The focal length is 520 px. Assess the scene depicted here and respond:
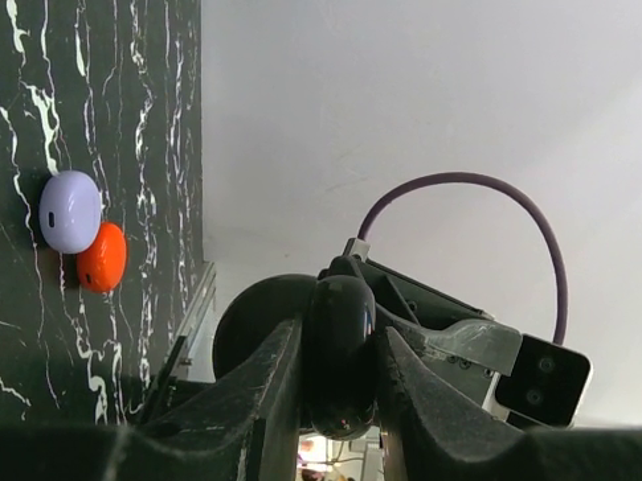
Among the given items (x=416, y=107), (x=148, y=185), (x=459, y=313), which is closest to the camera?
(x=459, y=313)

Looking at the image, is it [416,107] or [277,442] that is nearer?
[277,442]

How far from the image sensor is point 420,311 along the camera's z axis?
23.9 cm

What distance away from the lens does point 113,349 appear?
43.6cm

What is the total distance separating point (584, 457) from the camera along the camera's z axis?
0.103ft

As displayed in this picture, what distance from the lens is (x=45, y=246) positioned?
0.312 m

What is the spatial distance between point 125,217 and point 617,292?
2.503 feet

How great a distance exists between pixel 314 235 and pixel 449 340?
2.038ft

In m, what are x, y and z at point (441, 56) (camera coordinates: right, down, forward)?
(0.161, -0.246, 0.695)

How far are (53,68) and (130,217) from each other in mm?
169

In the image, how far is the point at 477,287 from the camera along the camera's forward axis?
83.3cm

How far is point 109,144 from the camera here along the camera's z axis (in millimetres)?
397

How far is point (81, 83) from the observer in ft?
1.123

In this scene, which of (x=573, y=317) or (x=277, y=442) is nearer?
(x=277, y=442)

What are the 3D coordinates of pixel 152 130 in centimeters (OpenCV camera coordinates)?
(-15.7, -10.3, 49.8)

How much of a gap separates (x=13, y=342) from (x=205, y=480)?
0.285 m

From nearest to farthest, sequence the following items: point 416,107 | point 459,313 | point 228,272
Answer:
point 459,313 < point 416,107 < point 228,272

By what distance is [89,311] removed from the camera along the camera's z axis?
380 mm

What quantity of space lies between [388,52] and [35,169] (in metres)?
0.519

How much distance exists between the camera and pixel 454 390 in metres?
0.090

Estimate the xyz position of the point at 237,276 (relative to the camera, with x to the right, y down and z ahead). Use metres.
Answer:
(-0.134, 0.060, 0.849)

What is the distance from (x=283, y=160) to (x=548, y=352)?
55.3cm

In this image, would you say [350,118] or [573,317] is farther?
[573,317]
